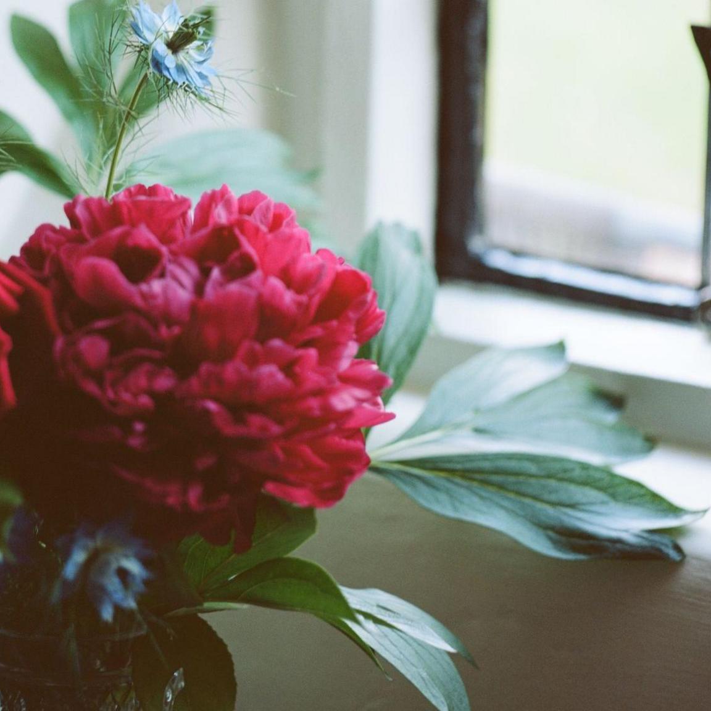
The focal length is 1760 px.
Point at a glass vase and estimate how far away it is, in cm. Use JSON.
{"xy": [41, 671], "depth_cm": 58.9}
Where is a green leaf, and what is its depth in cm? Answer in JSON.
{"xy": [545, 503], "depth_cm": 69.3}
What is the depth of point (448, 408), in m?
0.751
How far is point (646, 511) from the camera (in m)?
0.689
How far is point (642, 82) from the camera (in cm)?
85.9
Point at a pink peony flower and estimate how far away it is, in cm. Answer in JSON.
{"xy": [194, 361], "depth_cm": 52.7}
